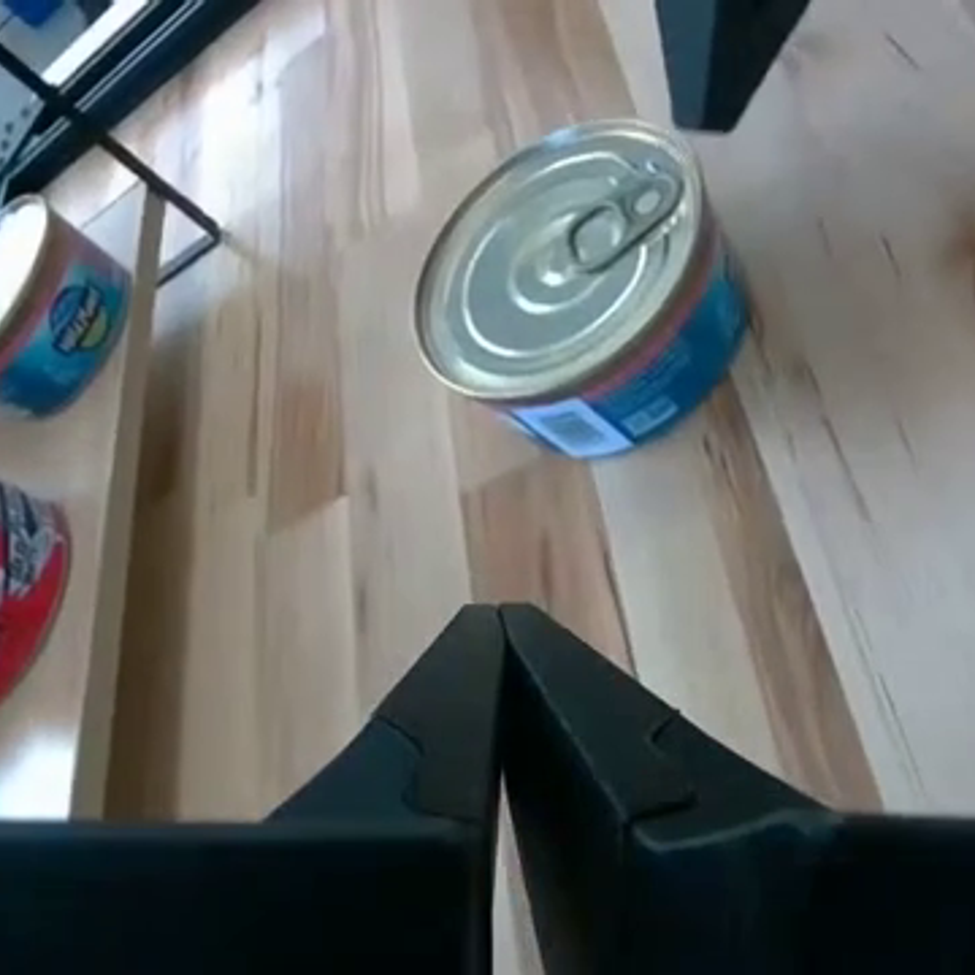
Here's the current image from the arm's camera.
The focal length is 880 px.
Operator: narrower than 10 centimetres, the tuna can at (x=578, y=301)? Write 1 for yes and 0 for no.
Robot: 1
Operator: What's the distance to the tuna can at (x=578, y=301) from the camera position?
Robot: 21.4 centimetres
